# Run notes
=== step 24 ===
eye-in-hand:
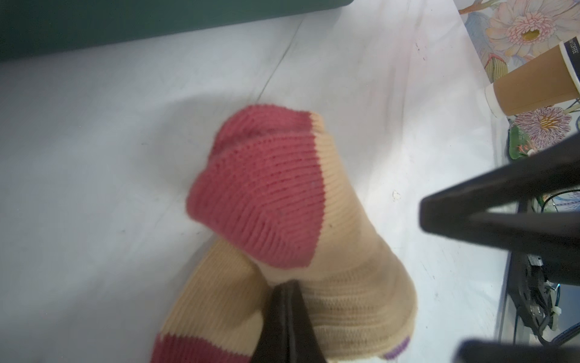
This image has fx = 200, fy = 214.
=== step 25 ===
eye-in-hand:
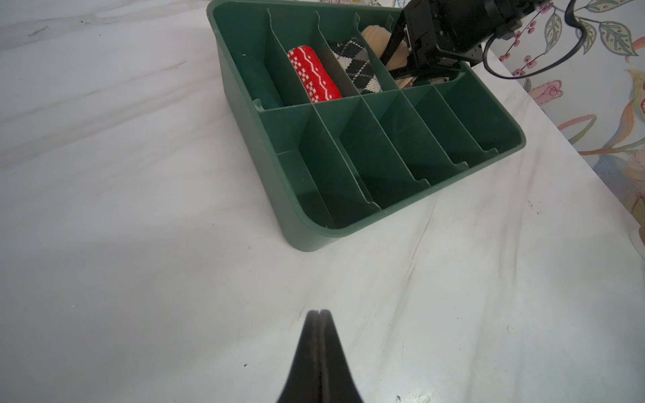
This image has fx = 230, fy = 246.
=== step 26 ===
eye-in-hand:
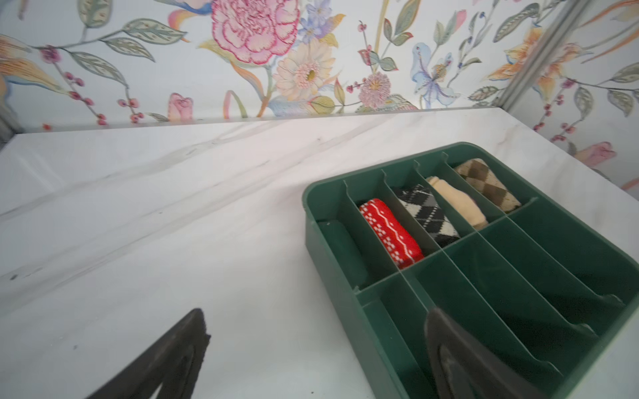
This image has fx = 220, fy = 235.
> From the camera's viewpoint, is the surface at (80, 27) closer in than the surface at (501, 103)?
Yes
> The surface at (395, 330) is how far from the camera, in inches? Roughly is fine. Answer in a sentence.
It's about 10 in away.
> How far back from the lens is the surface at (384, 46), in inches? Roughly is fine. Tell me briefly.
20 in.
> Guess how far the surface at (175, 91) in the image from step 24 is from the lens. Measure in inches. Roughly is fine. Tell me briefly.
Somewhere near 4 in.
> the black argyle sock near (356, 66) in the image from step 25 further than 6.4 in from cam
Yes
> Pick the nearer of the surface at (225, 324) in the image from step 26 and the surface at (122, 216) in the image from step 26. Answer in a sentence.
The surface at (225, 324) in the image from step 26 sits closer.
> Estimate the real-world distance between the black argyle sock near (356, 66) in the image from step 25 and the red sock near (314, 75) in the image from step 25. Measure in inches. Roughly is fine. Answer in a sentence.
I'd say 2 in.
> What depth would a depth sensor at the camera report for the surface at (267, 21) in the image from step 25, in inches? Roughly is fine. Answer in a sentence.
It's 9 in away.
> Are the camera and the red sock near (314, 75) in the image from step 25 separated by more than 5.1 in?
Yes
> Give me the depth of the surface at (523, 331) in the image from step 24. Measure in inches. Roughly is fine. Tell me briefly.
Somewhere near 9 in.
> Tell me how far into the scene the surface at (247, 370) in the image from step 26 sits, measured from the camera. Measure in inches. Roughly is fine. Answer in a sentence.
The depth is 8 in.
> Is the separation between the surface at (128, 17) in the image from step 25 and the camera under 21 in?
Yes
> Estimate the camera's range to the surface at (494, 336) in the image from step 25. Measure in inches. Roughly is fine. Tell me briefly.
Around 10 in.
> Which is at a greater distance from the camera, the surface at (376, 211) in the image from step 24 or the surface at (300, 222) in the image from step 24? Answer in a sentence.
The surface at (376, 211) in the image from step 24, it's more distant.
